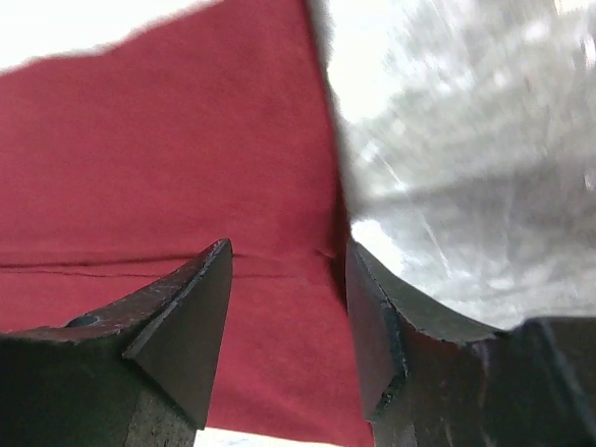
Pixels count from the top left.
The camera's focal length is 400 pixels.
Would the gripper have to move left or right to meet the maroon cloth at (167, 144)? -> Left, no doubt.
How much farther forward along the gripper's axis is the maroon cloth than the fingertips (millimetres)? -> Roughly 78 mm.
